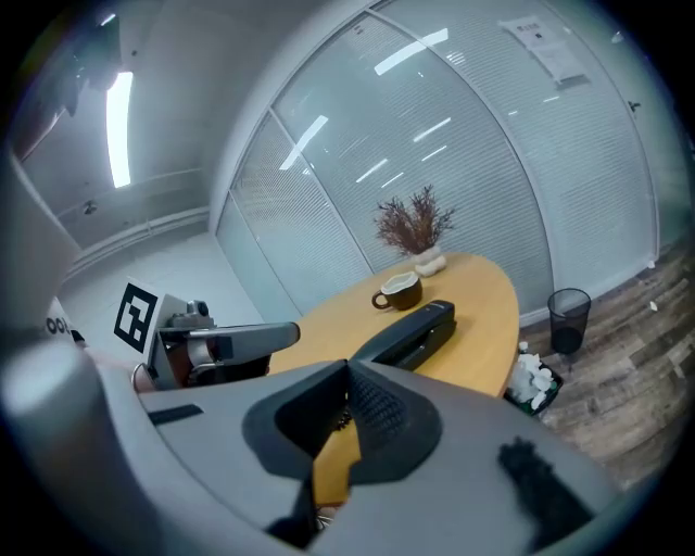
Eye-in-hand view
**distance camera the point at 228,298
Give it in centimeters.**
approx. 212 centimeters

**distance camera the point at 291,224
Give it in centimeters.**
approx. 129 centimeters

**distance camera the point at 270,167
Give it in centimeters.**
approx. 117 centimeters

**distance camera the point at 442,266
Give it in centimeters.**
approx. 47 centimeters

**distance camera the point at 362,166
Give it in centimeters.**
approx. 86 centimeters

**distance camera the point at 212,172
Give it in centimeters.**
approx. 158 centimeters

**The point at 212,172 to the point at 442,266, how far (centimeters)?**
approx. 278 centimeters

